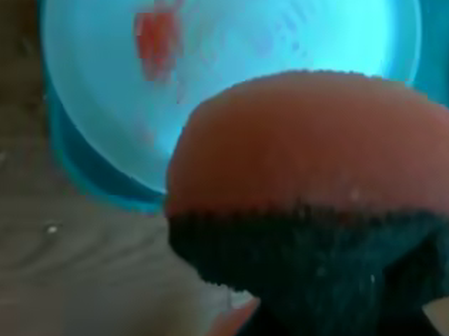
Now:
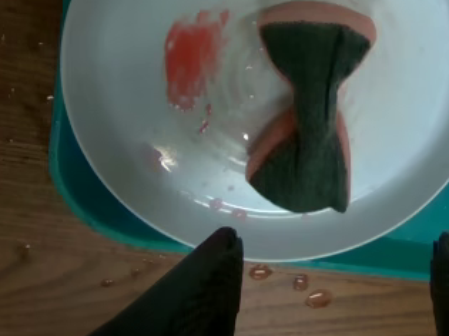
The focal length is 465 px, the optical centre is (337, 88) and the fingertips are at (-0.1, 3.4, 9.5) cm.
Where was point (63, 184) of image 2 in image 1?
[73, 167]
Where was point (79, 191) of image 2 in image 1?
[88, 171]
